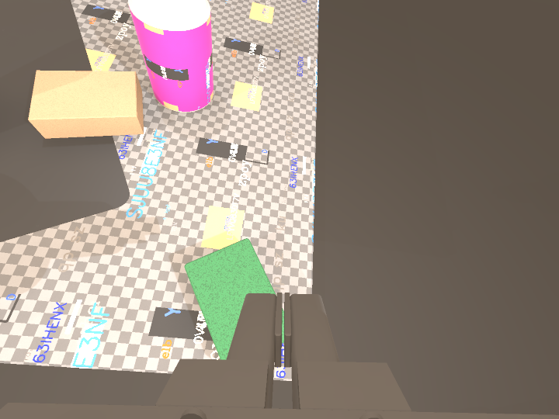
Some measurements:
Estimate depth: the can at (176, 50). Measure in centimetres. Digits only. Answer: 26.1
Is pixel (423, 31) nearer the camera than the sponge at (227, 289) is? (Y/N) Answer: N
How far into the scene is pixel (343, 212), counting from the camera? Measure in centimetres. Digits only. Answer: 115.2
